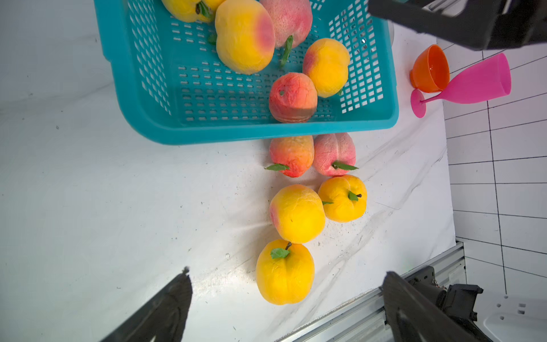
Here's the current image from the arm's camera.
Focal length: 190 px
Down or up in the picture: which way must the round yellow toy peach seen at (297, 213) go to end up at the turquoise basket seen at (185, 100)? up
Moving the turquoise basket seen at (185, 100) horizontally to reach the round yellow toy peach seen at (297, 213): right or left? right
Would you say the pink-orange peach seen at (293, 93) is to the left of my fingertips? no
